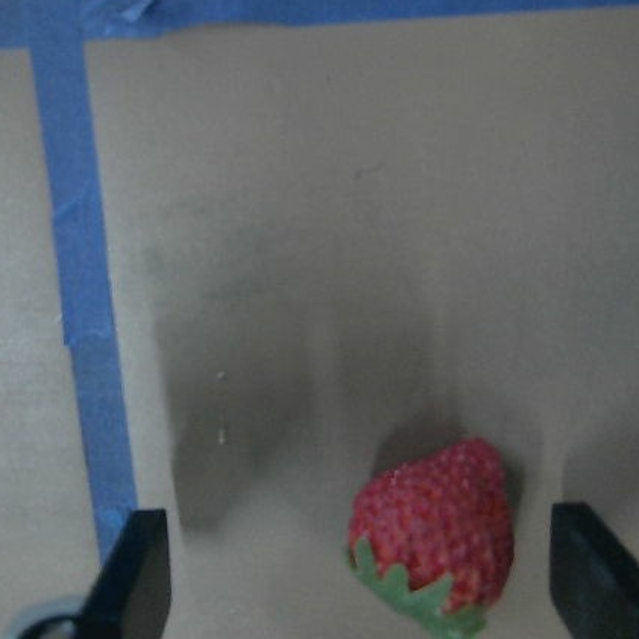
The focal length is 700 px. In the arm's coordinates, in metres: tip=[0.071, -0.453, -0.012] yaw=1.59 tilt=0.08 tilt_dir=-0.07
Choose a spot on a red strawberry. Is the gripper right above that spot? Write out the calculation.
Red strawberry: at (430, 531)
Spot straight below the gripper: (356, 530)
Error right in the image ≈ 0.012 m
Error up in the image ≈ 0.017 m
Image right, in the arm's axes = (cos(yaw), sin(yaw)) = (cos(1.59), sin(1.59)) = (-0.019, 1.000)
Image up, in the arm's axes = (-sin(yaw), cos(yaw)) = (-1.000, -0.019)
Move = error right × image right + error up × image up = 0.012 × (-0.019, 1.000) + 0.017 × (-1.000, -0.019) = (-0.017, 0.012) m
Goal = tip + move = (0.071, -0.453) + (-0.017, 0.012) = (0.054, -0.441) m
Length of the move = √((-0.017)² + 0.012²) = 0.021 m
Lined up (within 0.02 m)? 0.021 ≥ 0.02, so no
